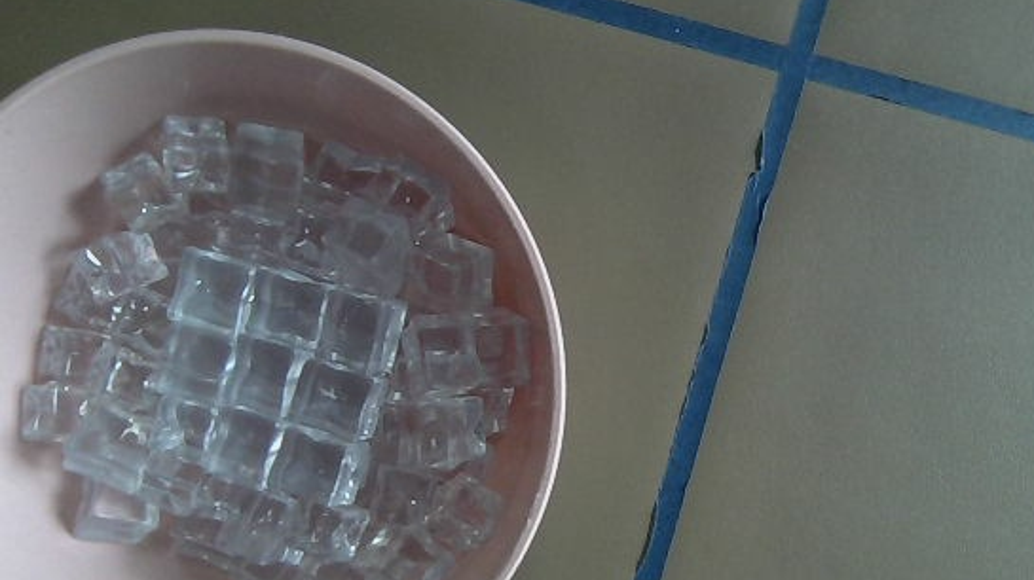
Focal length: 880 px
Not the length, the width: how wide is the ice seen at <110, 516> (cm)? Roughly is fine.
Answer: The ice seen at <110, 516>: about 2 cm.
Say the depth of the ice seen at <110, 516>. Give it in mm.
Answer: The ice seen at <110, 516> sits about 299 mm away.
